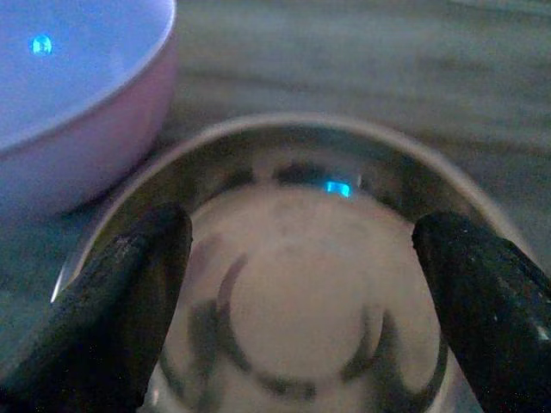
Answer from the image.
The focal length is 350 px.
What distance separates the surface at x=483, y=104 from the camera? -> approx. 0.182 metres
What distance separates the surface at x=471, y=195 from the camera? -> approx. 0.130 metres
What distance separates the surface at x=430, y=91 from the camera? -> approx. 0.189 metres
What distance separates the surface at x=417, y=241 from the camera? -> approx. 0.097 metres
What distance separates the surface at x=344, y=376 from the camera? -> approx. 0.108 metres
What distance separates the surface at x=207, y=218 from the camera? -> approx. 0.139 metres
